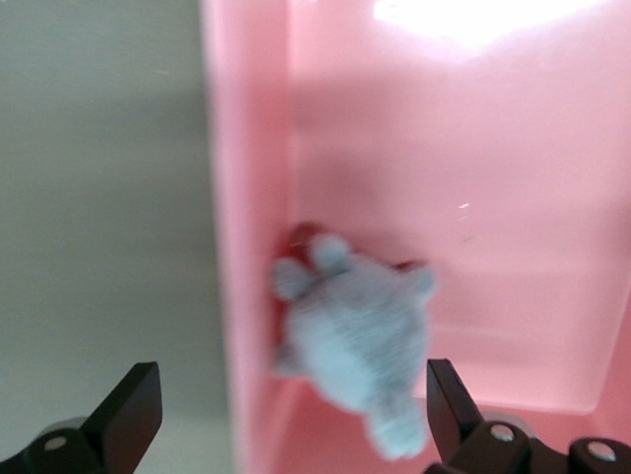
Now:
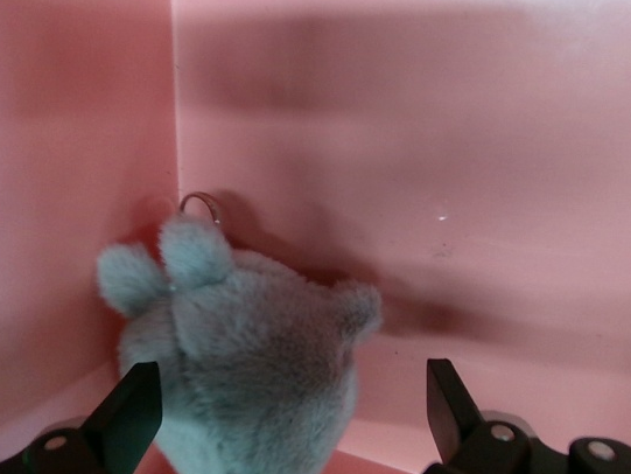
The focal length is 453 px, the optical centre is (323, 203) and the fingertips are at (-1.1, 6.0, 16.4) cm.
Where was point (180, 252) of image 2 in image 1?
[323, 255]
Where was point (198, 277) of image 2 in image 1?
[335, 269]
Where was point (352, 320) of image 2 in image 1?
[420, 288]
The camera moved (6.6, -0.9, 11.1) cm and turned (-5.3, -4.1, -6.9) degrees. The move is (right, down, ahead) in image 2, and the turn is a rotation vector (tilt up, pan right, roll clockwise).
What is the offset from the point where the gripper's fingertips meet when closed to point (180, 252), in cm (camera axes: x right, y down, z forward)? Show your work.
Same point in image 1: (323, 255)
Lens distortion: small
With the camera's turn undone = (323, 255) rotated by (5.3, 4.1, 6.9) degrees = (352, 215)
Shift in x = 352 − 180 = 172 px
Pixels from centre = 352 − 323 = 29 px
Depth = (focal length × move right − pixels from centre × move ahead) / shift = (453 × 6.6 − 29 × 11.1) / 172 = (2989.8 − 321.9) / 172 = 2667.9 / 172 = 15.5 cm
Right of the camera = (x − centre x) × depth / focal length = (180 − 323) × 15.5 / 453 = -4.9 cm
Down from the camera = (y − centre y) × depth / focal length = (252 − 203) × 15.5 / 453 = 1.7 cm
From the fingertips = (right, down, depth) − fingertips = (-4.9, 1.7, 15.5) − (-1.1, 6.0, 16.4) = (-3.8, -4.3, -0.9) cm
Would the fingertips close on that exact spot? no
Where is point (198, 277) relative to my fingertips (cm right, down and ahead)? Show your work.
Same point in image 1: (335, 269)
Lens distortion: small
With the camera's turn undone = (335, 269) rotated by (5.3, 4.1, 6.9) degrees = (362, 230)
Shift in x = 362 − 198 = 164 px
Pixels from centre = 362 − 323 = 39 px
Depth = (focal length × move right − pixels from centre × move ahead) / shift = (453 × 6.6 − 39 × 11.1) / 164 = (2989.8 − 432.9) / 164 = 2556.9 / 164 = 15.6 cm
Right of the camera = (x − centre x) × depth / focal length = (198 − 323) × 15.6 / 453 = -4.3 cm
Down from the camera = (y − centre y) × depth / focal length = (277 − 203) × 15.6 / 453 = 2.5 cm
From the fingertips = (right, down, depth) − fingertips = (-4.3, 2.5, 15.6) − (-1.1, 6.0, 16.4) = (-3.2, -3.5, -0.8) cm
Would the fingertips close on that exact spot? no
